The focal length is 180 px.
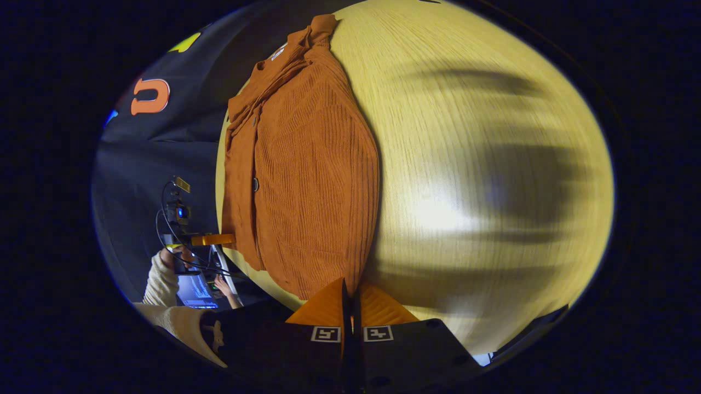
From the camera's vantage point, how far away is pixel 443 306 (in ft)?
0.303

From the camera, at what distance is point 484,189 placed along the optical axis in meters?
0.078

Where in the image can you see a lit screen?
(194, 290)

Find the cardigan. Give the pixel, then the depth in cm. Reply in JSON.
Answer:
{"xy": [306, 180], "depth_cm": 16.4}

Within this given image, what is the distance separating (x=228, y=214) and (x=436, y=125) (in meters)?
0.513

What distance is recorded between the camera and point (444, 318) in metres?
0.090

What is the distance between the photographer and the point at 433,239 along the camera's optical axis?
0.100 m

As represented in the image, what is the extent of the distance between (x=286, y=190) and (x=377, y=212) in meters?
0.113

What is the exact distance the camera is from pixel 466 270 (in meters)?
0.084

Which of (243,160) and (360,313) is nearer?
(360,313)

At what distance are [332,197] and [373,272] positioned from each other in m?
0.076

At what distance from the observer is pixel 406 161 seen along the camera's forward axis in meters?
0.108

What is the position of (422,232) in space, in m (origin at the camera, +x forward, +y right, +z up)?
(0.104, 0.045, -0.022)

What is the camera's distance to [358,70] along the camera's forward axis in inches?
4.88

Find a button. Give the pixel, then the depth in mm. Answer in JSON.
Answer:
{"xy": [255, 184], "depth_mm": 252}

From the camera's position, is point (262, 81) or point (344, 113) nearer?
point (344, 113)

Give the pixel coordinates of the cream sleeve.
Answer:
(156, 279)

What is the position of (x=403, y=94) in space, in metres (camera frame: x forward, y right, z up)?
(0.102, 0.038, 0.089)

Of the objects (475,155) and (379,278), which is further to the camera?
(379,278)

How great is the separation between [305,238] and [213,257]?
74.1 centimetres

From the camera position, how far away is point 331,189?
0.145 meters
